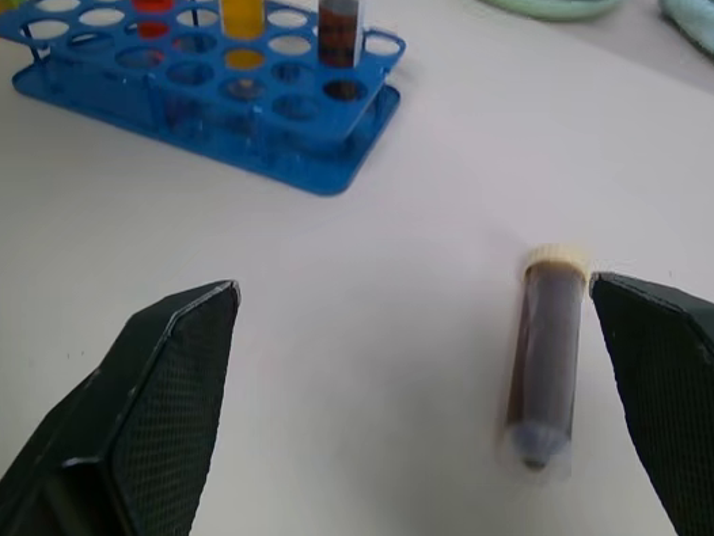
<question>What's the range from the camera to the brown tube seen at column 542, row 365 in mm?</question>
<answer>222 mm</answer>
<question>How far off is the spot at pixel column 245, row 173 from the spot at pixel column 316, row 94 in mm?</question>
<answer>65 mm</answer>
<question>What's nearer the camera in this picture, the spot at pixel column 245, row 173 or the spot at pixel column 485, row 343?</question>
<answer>the spot at pixel column 485, row 343</answer>
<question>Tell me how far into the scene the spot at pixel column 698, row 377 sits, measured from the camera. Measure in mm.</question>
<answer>69 mm</answer>
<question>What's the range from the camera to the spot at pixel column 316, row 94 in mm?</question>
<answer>317 mm</answer>
